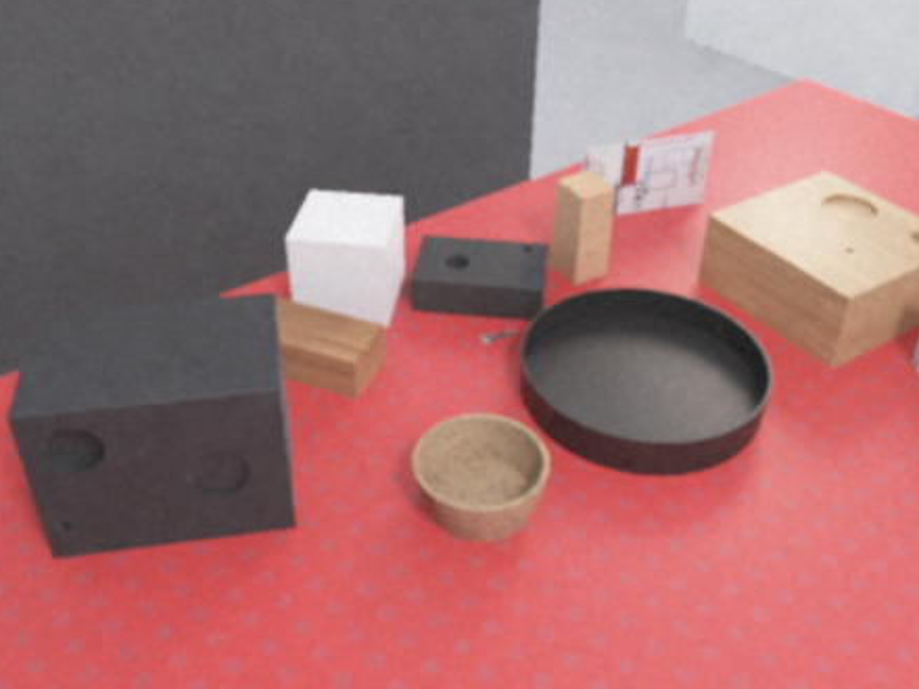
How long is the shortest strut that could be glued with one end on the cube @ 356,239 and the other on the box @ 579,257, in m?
0.08 m.

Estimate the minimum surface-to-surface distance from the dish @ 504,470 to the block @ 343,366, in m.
0.06 m.

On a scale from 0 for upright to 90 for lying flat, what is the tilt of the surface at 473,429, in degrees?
12 deg.

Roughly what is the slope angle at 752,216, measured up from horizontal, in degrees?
0 deg.

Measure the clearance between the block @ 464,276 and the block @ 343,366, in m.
0.04 m.

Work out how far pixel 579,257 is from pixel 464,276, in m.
0.07 m.

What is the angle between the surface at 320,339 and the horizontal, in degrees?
0 deg.

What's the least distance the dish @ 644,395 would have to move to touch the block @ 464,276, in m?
0.01 m.

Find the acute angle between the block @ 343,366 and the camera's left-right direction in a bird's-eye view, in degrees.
22 deg.

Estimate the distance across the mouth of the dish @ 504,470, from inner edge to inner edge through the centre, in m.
0.05 m.

